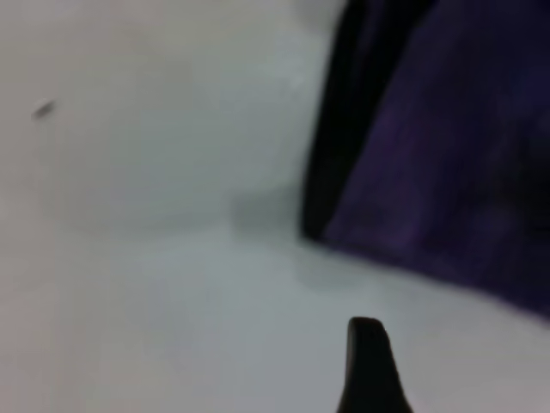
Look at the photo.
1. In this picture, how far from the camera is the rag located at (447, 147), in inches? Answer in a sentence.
The camera is separated from the rag located at (447, 147) by 7.1 in.
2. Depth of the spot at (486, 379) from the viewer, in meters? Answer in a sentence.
The spot at (486, 379) lies at roughly 0.227 m from the camera.
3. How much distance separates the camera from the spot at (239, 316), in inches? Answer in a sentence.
The distance from the camera to the spot at (239, 316) is 8.7 in.
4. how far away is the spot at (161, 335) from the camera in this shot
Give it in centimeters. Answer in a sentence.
Along the camera's viewing axis, the spot at (161, 335) is 22.6 cm out.
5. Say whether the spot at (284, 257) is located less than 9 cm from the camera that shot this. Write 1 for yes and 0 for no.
0
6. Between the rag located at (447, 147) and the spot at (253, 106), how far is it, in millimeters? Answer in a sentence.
The direct distance between the spot at (253, 106) and the rag located at (447, 147) works out to 71 mm.
